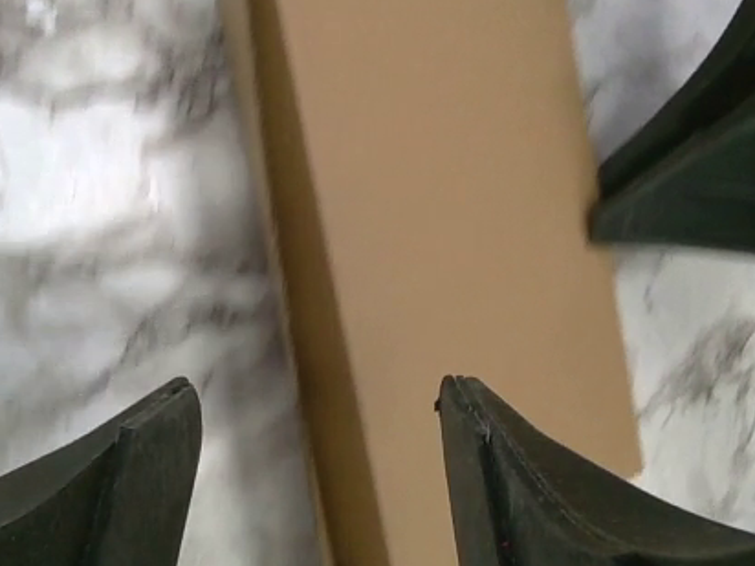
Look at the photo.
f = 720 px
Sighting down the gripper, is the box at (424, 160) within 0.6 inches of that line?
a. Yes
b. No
b

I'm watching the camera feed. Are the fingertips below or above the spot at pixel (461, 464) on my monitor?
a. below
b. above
b

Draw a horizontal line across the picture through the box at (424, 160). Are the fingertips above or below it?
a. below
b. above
a

